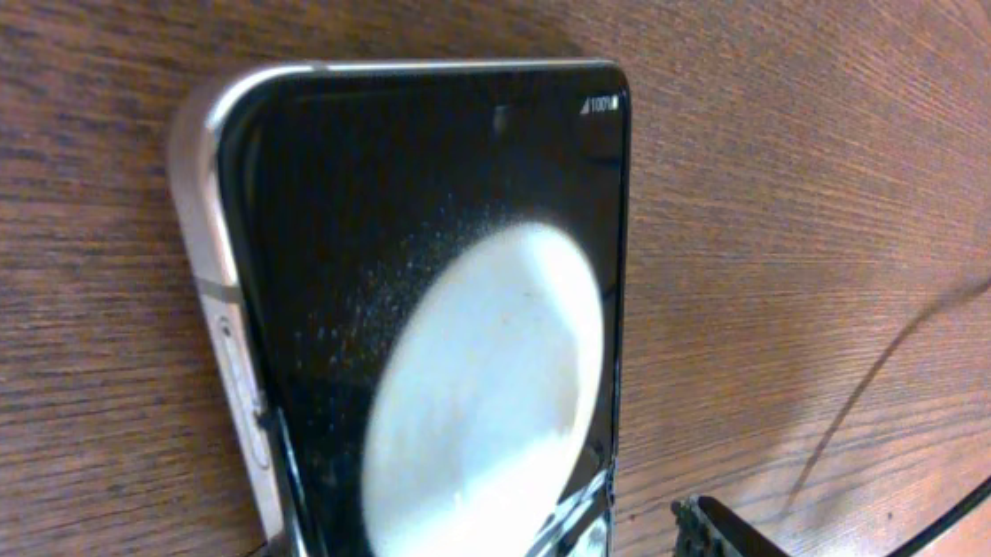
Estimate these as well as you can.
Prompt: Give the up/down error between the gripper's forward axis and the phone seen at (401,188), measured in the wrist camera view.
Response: 55 millimetres up

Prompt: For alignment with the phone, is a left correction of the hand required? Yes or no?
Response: yes

